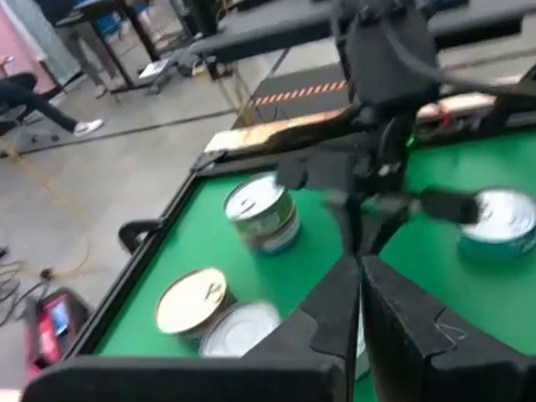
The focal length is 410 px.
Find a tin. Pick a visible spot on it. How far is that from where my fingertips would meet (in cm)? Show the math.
Where the fingertips would meet: at (359, 273), depth ≈ 11.0 cm
Tin: at (259, 204), depth ≈ 49.4 cm
Ahead = object depth - fingertip depth = 49.4 - 11.0 = 38.4 cm
Right of the fingertips ≈ -8.7 cm
Down from the fingertips ≈ -1.7 cm
Straight-line distance = √(ahead² + right² + down²) = √(38.4² + (-8.7)² + (-1.7)²) = 39.4 cm
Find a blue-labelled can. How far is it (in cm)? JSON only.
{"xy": [502, 236], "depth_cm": 40.0}
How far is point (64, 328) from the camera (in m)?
1.232
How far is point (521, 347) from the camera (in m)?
0.342
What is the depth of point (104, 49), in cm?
427.8
